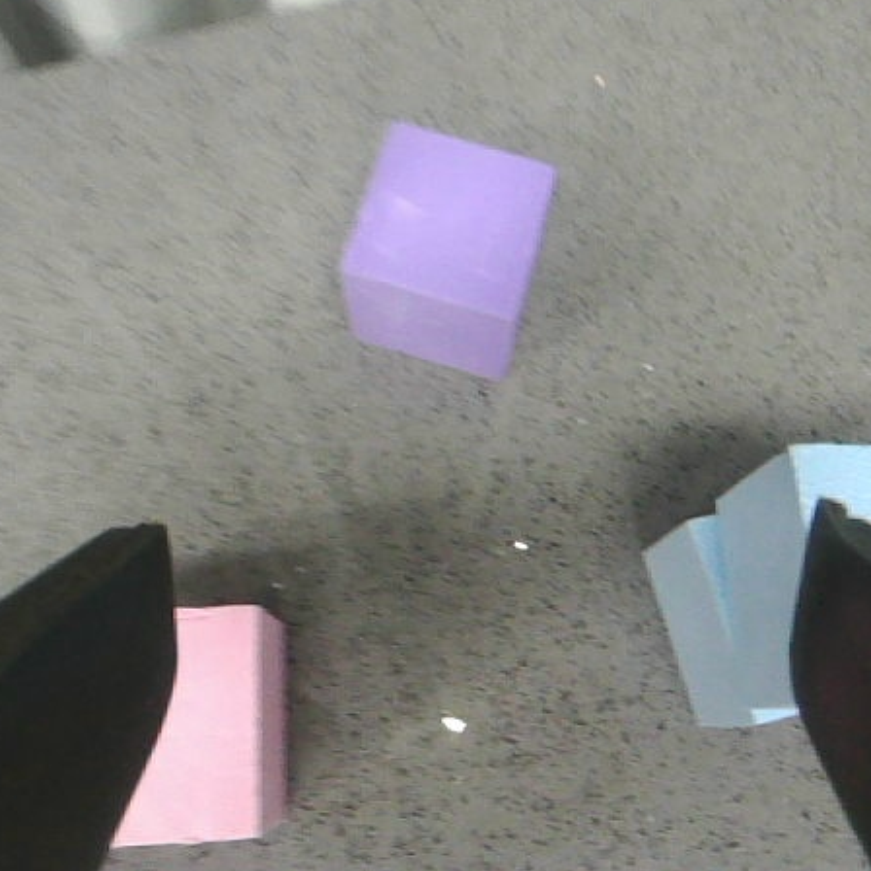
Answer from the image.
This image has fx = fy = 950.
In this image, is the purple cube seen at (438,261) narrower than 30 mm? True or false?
False.

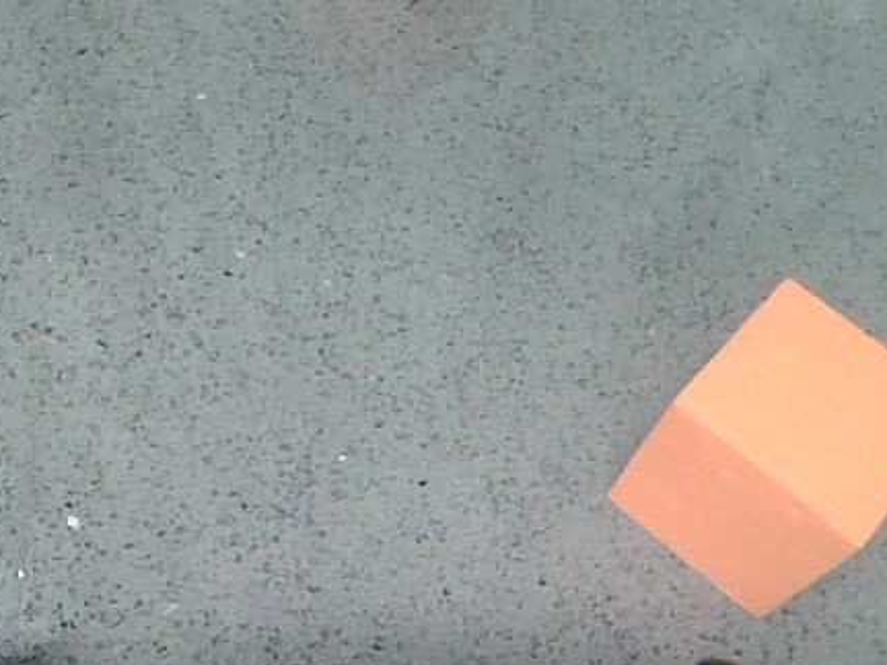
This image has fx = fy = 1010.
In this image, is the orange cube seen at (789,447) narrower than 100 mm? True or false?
True.

